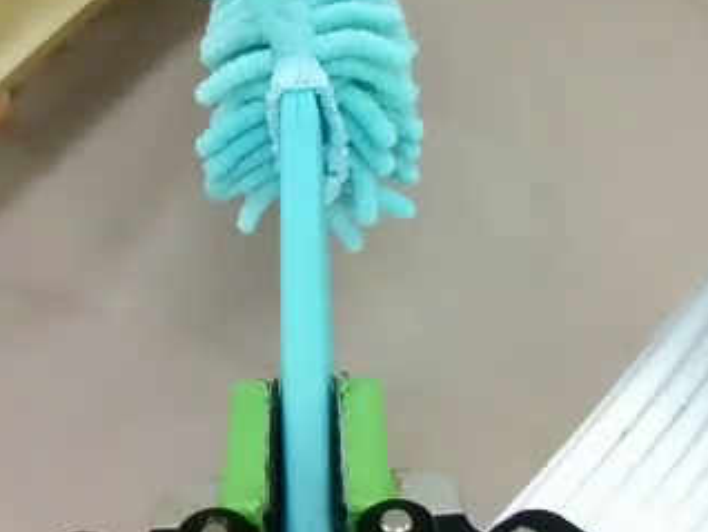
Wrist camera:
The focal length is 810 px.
Find the distance between pixel (x=25, y=510) and the camera. I need it in cm.
The estimated depth of pixel (x=25, y=510) from the camera is 52.3 cm.
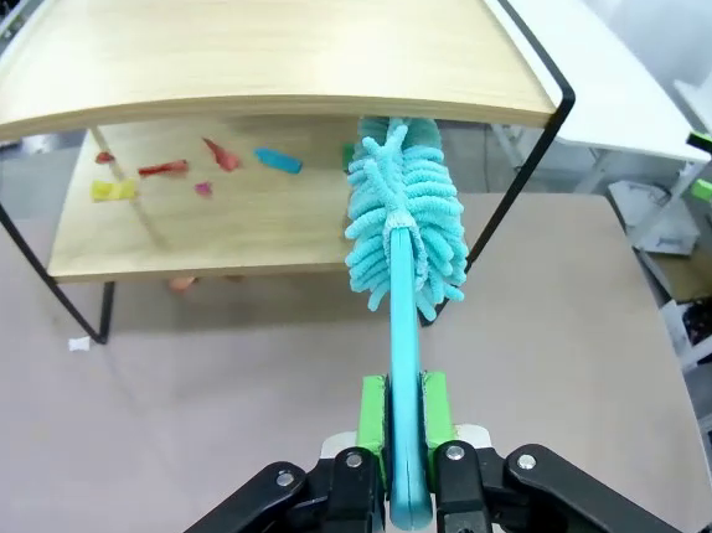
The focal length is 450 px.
Find the distance between the shelf at (x=268, y=40) and the camera. I need it in cm.
The estimated depth of the shelf at (x=268, y=40) from the camera is 26.2 cm.
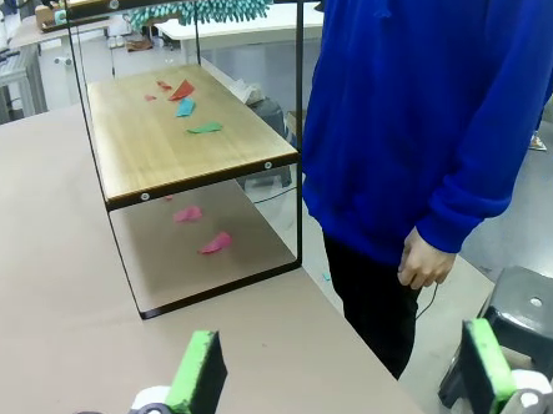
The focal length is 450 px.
Find the distance between the shelf at (x=179, y=146) and the camera. I need it in cm.
The estimated depth of the shelf at (x=179, y=146) from the camera is 49.5 cm.
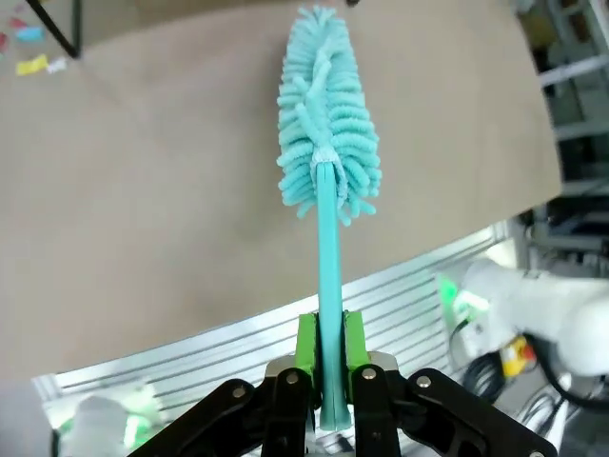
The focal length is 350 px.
Find the distance between the teal handle at (x=330, y=276) and the camera. I need it in cm.
The estimated depth of the teal handle at (x=330, y=276) from the camera is 15.8 cm.
